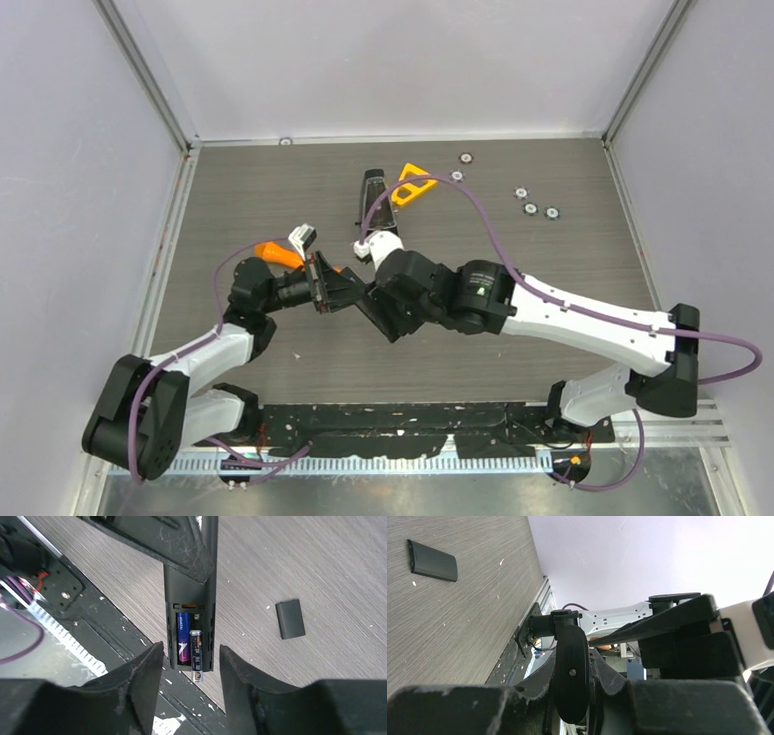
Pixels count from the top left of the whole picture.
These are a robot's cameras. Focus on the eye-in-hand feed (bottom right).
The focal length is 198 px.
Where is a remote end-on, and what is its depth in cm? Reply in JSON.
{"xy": [571, 666], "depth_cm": 9.2}
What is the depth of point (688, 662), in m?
0.175
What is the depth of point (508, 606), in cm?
45.9
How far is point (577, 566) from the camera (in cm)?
77.2
